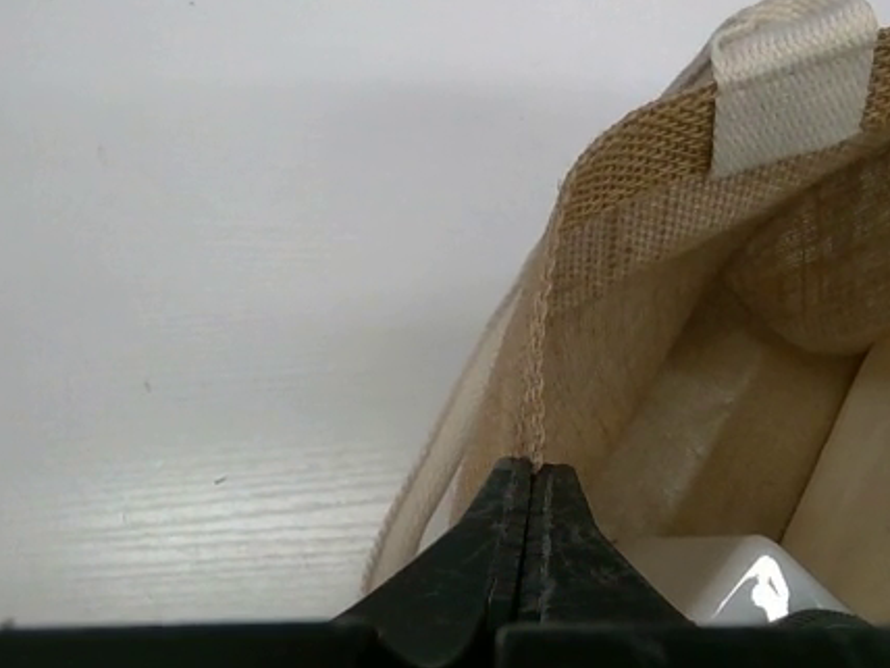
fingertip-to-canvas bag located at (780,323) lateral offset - right 100 mm
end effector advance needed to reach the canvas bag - 165 mm
